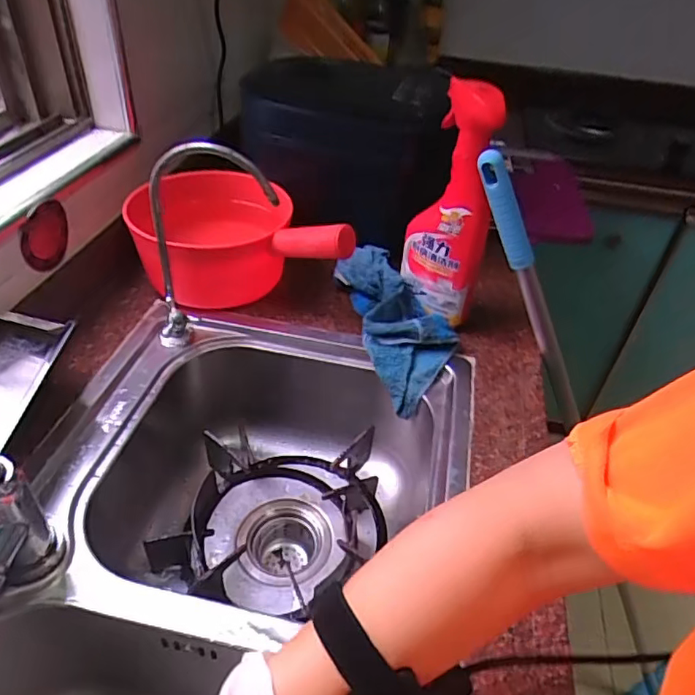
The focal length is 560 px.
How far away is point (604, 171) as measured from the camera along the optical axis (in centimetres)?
113.2

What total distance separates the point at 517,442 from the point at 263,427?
1.115 feet

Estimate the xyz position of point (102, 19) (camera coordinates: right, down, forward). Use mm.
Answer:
(-289, -387, 656)

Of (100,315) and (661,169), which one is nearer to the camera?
(100,315)

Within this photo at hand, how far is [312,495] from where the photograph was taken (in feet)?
2.31

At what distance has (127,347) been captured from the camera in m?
0.63

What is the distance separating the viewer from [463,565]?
26.5 cm

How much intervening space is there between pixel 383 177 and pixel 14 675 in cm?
66.5

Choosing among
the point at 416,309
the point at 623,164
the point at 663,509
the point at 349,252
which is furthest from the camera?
the point at 623,164

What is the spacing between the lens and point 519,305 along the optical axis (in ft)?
2.47

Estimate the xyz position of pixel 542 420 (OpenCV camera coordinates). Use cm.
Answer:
(20.0, 7.5, 57.3)

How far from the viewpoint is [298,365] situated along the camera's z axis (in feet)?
2.23

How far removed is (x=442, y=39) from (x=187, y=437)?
41.98 inches

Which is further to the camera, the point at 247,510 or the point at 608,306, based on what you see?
the point at 608,306

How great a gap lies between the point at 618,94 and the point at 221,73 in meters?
0.83

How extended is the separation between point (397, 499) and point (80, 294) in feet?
1.48

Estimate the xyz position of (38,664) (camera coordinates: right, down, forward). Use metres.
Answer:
(-0.271, 0.278, 0.488)

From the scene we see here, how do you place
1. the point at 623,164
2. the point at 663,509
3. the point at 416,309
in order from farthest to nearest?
1. the point at 623,164
2. the point at 416,309
3. the point at 663,509

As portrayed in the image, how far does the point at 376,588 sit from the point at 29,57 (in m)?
0.77

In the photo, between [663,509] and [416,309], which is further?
[416,309]

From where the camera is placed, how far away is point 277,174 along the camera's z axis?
2.485ft

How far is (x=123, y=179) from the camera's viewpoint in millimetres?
728

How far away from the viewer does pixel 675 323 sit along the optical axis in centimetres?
123.0
